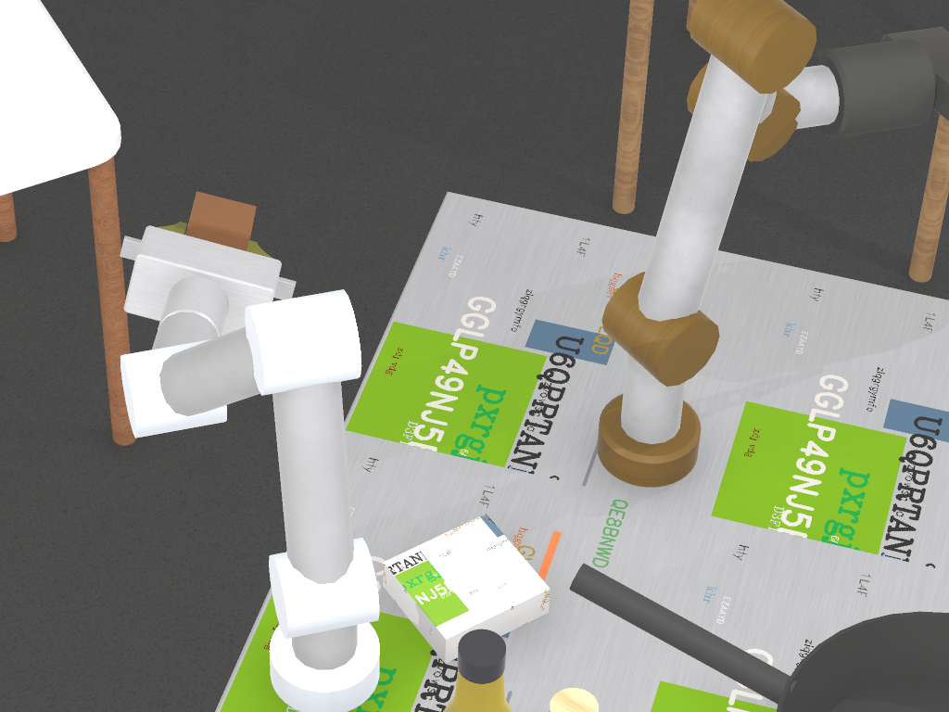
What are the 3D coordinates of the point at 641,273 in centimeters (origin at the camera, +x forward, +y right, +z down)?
(206.4, 12.4, -6.1)

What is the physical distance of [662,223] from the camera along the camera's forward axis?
2005mm

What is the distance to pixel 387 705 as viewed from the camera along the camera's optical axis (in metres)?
1.983

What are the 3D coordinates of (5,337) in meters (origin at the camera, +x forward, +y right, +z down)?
(3.312, -0.559, -0.022)

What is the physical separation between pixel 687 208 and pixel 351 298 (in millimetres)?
1434

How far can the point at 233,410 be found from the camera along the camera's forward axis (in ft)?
10.631

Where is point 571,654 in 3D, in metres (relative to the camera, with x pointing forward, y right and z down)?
(2.021, 0.070, 0.216)

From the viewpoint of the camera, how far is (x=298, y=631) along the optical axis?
1.911m

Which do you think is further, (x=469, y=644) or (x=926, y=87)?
(x=926, y=87)

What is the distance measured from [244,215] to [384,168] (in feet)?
4.579

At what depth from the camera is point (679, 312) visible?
2029 millimetres

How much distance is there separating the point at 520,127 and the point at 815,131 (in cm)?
38.4

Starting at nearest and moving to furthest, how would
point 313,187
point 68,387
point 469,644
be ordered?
point 469,644 → point 68,387 → point 313,187

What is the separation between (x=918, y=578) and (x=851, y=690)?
129 millimetres

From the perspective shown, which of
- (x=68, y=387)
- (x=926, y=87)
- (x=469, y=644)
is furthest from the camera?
(x=68, y=387)

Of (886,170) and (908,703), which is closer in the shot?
(908,703)

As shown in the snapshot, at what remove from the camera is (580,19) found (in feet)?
12.367

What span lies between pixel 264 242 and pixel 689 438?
1.397m

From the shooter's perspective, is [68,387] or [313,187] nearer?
[68,387]

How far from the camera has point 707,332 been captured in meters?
2.046

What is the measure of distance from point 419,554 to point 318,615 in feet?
0.518

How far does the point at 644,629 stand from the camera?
197.2 centimetres

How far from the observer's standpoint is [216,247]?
6.893ft
